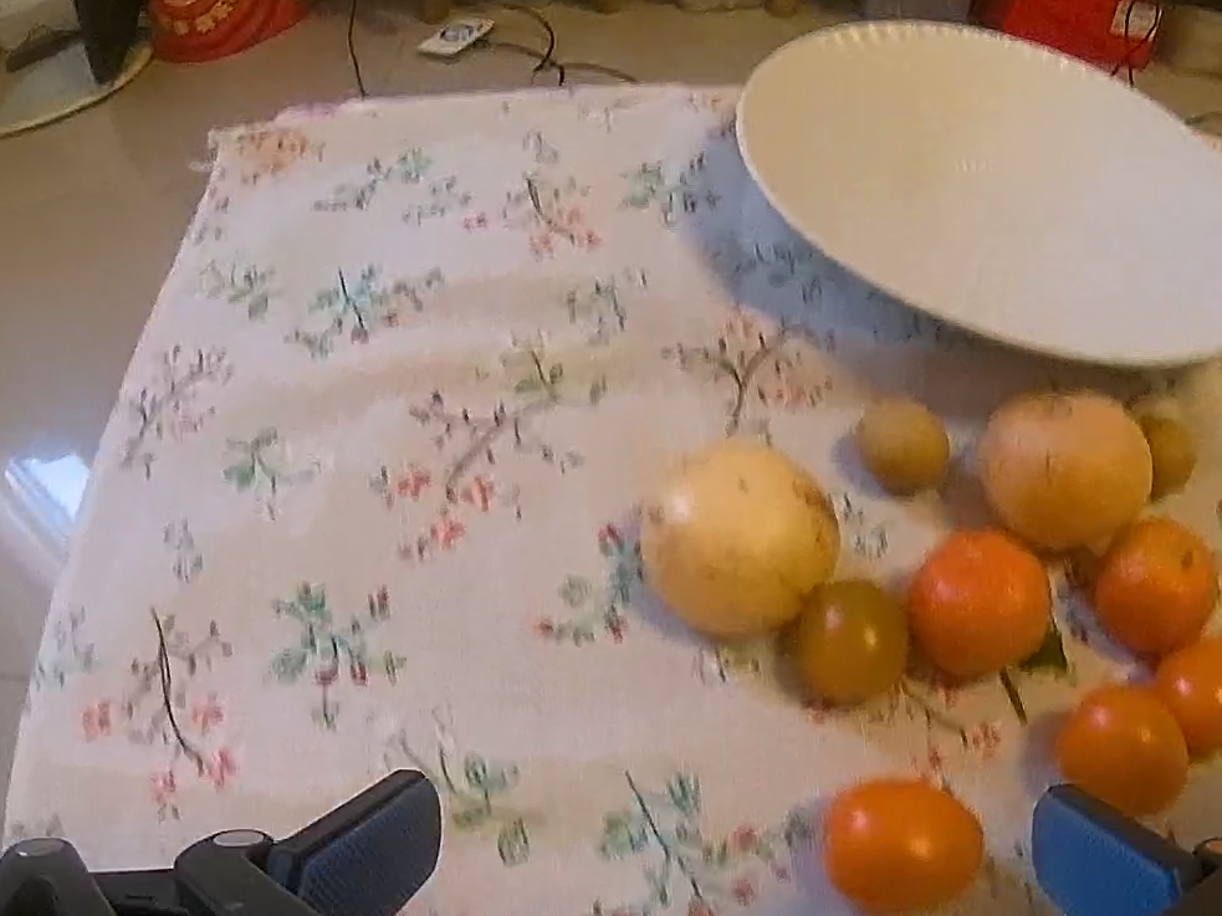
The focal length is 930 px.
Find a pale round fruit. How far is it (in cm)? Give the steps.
Pixel: (740, 533)
Endpoints: (670, 607), (806, 472)
Size in pixels = √((806 - 670)² + (607 - 472)²) = 192 px
Actual size ≈ 4.8 cm
Distance from the camera = focal length · actual size / size in pixels = 930 · 4.8 / 192 = 23.2 cm
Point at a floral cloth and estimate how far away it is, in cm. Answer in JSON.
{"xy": [429, 348], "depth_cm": 28.5}
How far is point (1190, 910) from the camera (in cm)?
8.0
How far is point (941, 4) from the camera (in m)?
1.026
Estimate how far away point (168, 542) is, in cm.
24.4
